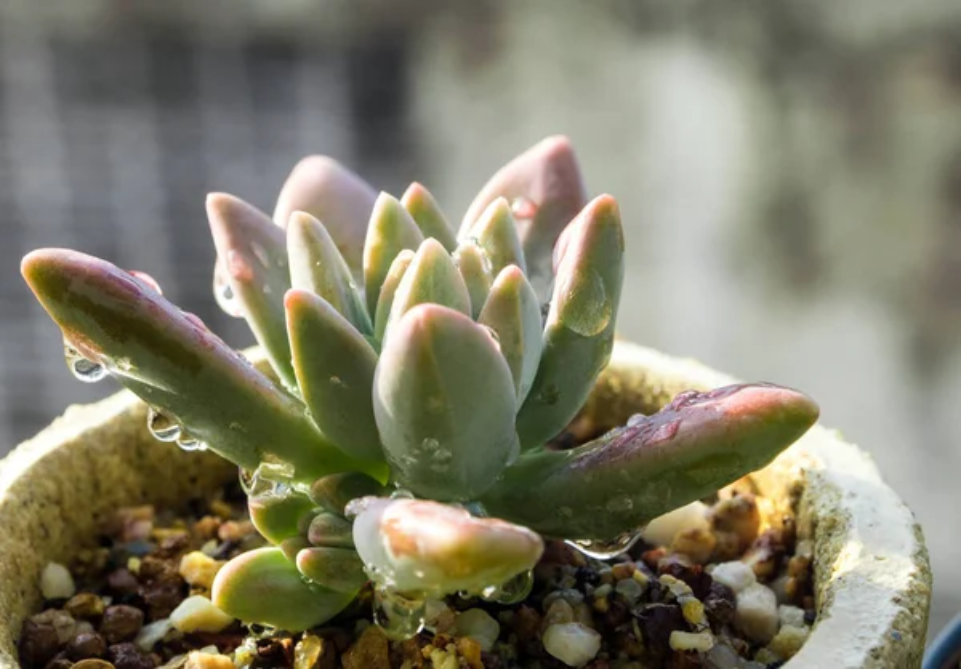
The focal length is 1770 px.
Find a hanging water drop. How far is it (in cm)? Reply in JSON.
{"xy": [606, 544], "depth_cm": 14.2}
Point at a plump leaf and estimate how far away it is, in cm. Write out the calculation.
Pixel: (180, 365)
Endpoints: (26, 256), (378, 474)
Span in the image = √((378 − 26)² + (474 − 256)²) = 414 px
True span ≈ 3.2 cm
Depth = focal length × true span / span in the image = 1770 × 3.2 / 414 = 13.7 cm
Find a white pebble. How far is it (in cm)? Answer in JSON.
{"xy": [676, 524], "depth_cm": 16.7}
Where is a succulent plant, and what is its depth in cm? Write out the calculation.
Pixel: (407, 388)
Endpoints: (68, 336), (792, 439)
Span in the image = √((792 − 68)² + (439 − 336)²) = 731 px
True span ≈ 5.7 cm
Depth = focal length × true span / span in the image = 1770 × 5.7 / 731 = 13.8 cm
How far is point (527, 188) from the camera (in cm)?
16.4
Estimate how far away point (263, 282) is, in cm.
15.3
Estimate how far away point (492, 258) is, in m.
0.150
